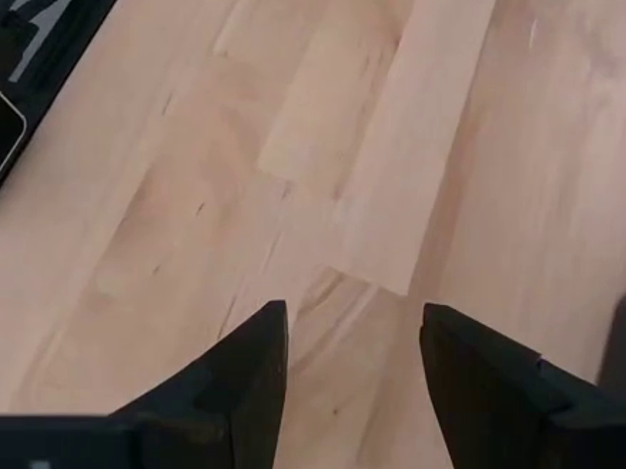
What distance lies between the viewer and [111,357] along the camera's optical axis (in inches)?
7.88

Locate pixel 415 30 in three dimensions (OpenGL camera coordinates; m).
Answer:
(0.060, 0.118, -0.267)

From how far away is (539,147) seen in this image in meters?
0.256

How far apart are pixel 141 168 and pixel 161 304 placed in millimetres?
67

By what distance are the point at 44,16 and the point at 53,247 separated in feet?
0.399

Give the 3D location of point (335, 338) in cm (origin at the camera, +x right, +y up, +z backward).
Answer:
(1.1, -4.8, -21.5)

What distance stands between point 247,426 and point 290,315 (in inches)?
5.89

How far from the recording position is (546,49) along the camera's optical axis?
27.5cm

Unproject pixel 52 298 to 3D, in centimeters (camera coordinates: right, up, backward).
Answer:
(-11.5, -2.8, -20.3)

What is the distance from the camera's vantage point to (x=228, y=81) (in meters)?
0.243

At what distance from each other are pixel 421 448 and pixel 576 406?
0.165 metres

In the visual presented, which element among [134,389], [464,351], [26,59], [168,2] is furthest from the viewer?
[168,2]

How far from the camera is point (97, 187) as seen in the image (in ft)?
0.719

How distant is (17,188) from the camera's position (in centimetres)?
21.4

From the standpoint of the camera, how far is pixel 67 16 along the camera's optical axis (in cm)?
24.1

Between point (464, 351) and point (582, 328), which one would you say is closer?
point (464, 351)

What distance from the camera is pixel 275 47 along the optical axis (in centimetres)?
25.2

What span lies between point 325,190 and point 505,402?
6.81 inches

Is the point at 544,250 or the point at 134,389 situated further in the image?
the point at 544,250

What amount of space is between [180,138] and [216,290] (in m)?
0.078

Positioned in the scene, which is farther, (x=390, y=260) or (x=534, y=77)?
(x=534, y=77)

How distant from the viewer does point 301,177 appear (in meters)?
0.234

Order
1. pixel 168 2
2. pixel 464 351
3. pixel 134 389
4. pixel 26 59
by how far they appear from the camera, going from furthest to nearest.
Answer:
1. pixel 168 2
2. pixel 26 59
3. pixel 134 389
4. pixel 464 351
